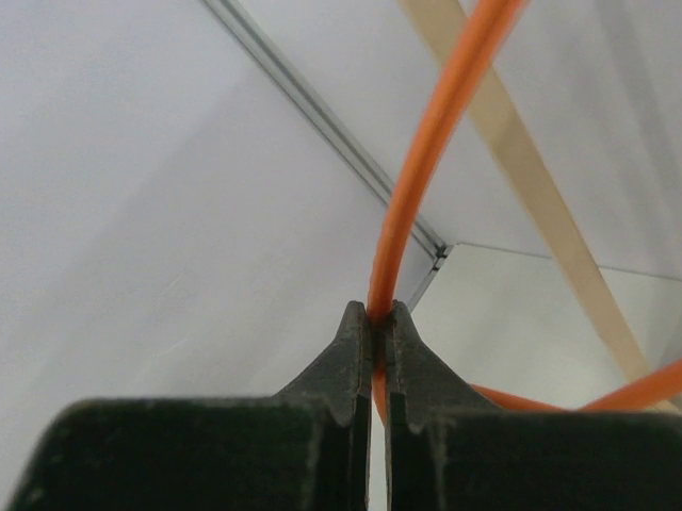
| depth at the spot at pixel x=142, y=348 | 65.5 cm |
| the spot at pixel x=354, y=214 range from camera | 79.4 cm |
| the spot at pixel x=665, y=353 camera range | 47.8 cm |
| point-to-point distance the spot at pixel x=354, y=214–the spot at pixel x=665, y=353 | 49.7 cm |
